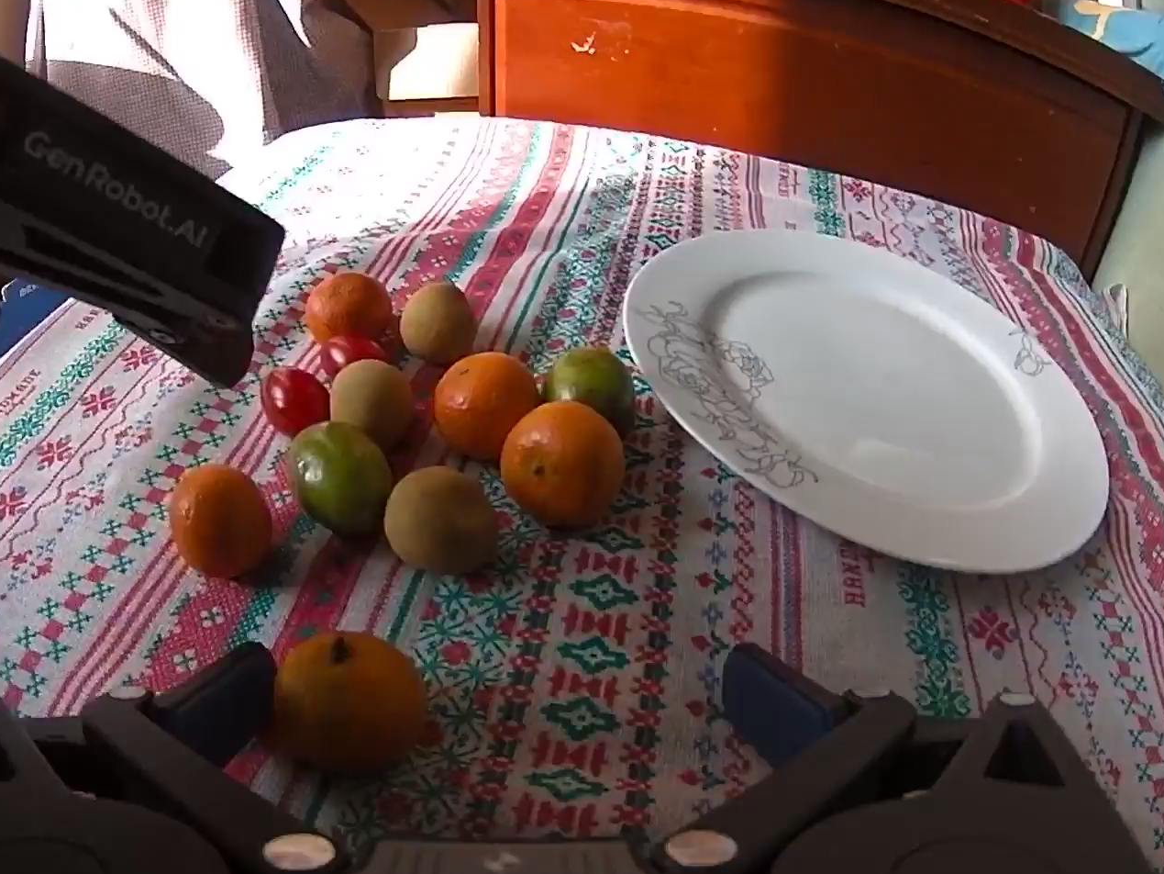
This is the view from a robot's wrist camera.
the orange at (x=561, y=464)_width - 32 millimetres
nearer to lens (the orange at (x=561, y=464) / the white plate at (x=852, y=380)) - The orange
